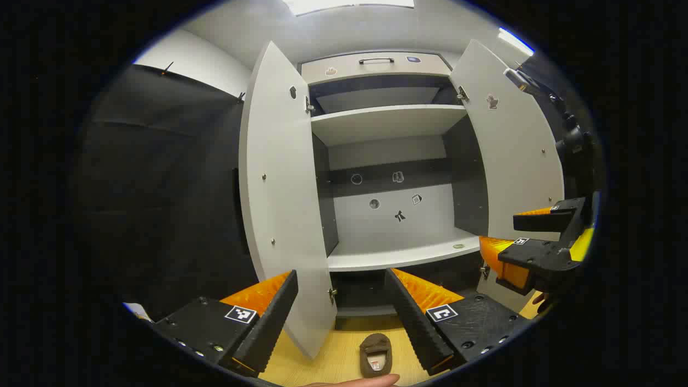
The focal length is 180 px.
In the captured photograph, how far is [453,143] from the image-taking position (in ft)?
1.76

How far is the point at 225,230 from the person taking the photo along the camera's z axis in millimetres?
696

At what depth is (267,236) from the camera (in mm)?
199

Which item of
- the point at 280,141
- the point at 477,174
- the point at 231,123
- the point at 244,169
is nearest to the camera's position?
the point at 244,169

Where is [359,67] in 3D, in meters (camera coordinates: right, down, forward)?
(0.051, -0.469, 0.436)

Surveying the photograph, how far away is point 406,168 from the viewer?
663mm

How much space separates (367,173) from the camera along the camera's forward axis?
664 millimetres

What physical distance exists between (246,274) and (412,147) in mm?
1052

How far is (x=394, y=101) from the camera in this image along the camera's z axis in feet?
2.03

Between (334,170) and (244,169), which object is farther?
(334,170)

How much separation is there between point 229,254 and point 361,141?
0.84 meters

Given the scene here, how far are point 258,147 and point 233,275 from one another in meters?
0.80

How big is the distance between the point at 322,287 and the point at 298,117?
44.9 centimetres

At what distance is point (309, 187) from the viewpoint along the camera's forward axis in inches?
15.43

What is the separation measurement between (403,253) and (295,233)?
31.4cm

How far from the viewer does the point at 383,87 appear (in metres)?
0.51

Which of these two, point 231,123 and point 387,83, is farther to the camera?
point 231,123

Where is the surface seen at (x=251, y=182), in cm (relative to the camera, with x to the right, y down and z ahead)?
(-10.8, -1.4, 18.3)

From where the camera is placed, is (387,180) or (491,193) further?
(387,180)

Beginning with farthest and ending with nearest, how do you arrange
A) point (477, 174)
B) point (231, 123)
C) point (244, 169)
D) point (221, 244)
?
point (231, 123)
point (221, 244)
point (477, 174)
point (244, 169)

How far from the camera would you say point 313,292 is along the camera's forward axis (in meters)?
0.30

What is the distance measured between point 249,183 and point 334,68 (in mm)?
538

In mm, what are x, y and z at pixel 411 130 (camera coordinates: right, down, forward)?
(247, -267, 577)
